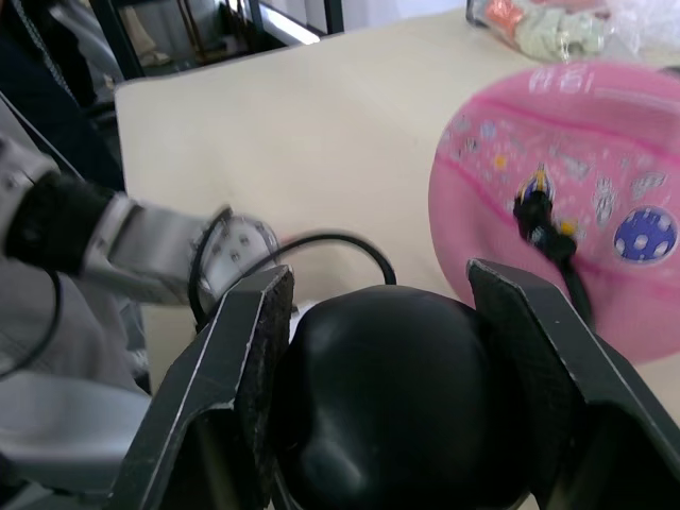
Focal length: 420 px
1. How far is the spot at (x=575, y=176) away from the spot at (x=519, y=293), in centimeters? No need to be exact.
19 centimeters
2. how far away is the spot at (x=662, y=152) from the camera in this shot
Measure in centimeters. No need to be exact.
19 centimeters
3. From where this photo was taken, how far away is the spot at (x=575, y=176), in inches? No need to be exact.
9 inches
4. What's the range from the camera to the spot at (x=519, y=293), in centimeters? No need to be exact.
7 centimeters
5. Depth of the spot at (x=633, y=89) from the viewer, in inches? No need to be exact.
8 inches
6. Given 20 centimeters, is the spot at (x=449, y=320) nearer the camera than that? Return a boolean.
true
